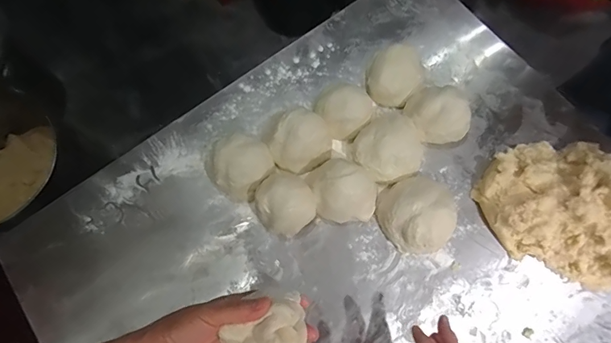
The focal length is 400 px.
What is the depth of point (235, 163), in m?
0.536
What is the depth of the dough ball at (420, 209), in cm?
53.6
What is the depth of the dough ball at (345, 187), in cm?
54.3
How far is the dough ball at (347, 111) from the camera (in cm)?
58.6
